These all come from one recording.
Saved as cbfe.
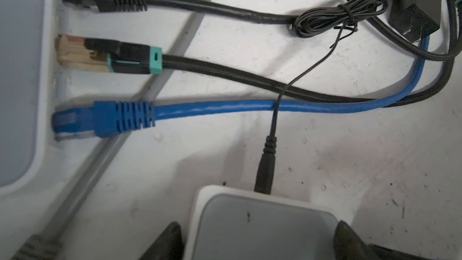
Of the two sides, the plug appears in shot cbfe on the right.
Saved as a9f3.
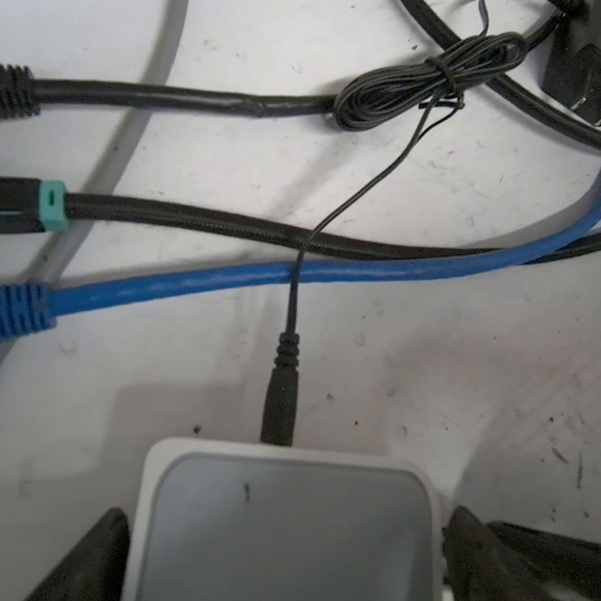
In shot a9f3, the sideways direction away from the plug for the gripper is left.
